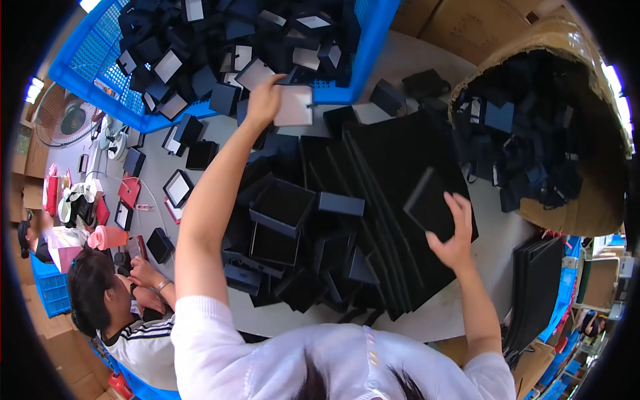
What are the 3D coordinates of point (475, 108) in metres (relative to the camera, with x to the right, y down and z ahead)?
(0.452, -0.294, 0.467)

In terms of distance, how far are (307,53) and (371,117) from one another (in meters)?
0.28

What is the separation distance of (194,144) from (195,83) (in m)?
0.20

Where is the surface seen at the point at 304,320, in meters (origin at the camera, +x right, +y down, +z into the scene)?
(-0.067, 0.329, 0.518)

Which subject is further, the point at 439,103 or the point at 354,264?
the point at 439,103

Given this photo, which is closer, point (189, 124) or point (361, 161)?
point (361, 161)

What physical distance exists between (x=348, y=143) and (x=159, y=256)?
66.3 cm

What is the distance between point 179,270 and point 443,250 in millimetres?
419

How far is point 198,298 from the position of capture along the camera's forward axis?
0.597 feet

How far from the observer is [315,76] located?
0.55 metres

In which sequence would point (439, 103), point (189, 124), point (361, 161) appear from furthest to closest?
point (439, 103) > point (189, 124) > point (361, 161)

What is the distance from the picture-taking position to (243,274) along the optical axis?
39.8 cm

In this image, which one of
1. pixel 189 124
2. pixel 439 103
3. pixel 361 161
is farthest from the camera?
pixel 439 103

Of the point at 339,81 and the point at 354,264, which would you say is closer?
the point at 354,264

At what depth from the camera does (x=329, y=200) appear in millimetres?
368

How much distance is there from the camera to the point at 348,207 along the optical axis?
37.7 cm

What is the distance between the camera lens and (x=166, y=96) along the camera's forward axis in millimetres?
415

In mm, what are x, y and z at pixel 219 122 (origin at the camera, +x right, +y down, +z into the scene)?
(-351, -264, 562)

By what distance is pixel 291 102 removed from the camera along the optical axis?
0.38 m

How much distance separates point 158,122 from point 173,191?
27.2cm

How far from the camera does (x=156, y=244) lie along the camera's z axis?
18.93 inches

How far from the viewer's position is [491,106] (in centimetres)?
41.3

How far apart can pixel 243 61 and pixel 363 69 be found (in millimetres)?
344
